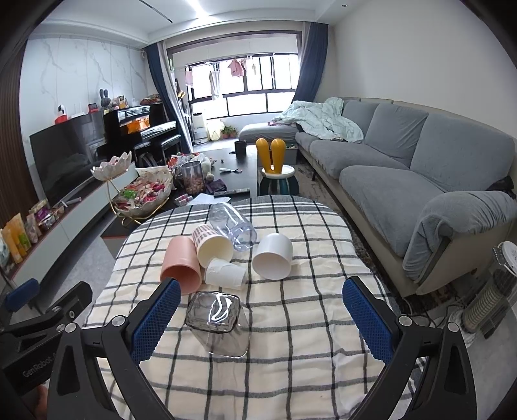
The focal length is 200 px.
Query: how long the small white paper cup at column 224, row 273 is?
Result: The true length of the small white paper cup at column 224, row 273, not its pixel size, is 7.0cm.
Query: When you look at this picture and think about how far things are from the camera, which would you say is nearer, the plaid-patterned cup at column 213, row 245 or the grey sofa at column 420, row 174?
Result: Depth-wise, of the plaid-patterned cup at column 213, row 245 and the grey sofa, the nearer is the plaid-patterned cup.
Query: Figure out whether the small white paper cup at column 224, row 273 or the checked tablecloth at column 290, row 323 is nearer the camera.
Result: Weighing the checked tablecloth against the small white paper cup at column 224, row 273 for camera distance, the nearer is the checked tablecloth.
